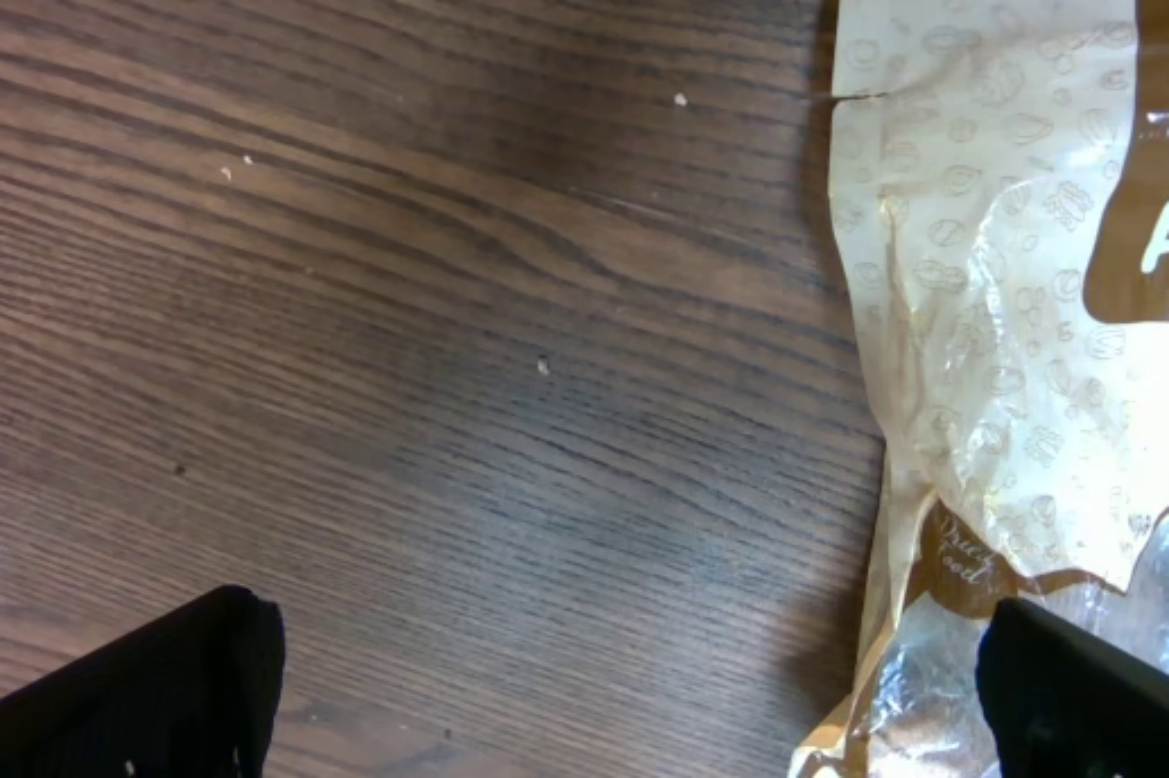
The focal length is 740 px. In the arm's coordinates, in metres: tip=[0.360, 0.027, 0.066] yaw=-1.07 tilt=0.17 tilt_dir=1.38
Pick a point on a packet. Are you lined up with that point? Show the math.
Packet: at (1088, 179)
Spot straight below the gripper: (662, 411)
Offset right in the image: about 0.066 m
Offset up in the image: about 0.055 m
Image right, in the arm's axes = (cos(yaw), sin(yaw)) = (cos(-1.07), sin(-1.07)) = (0.480, -0.877)
Image up, in the arm's axes = (-sin(yaw), cos(yaw)) = (0.877, 0.480)
Move = offset right * image right + offset up * image up = 0.066 * (0.480, -0.877) + 0.055 * (0.877, 0.480) = (0.080, -0.031) m
Target = tip + move = (0.360, 0.027) + (0.080, -0.031) = (0.440, -0.004) m
Distance to move = sqrt(0.080^2 + (-0.031)^2) = 0.086 m
Lined up (within 0.02 m)? 0.086 >= 0.02, so no
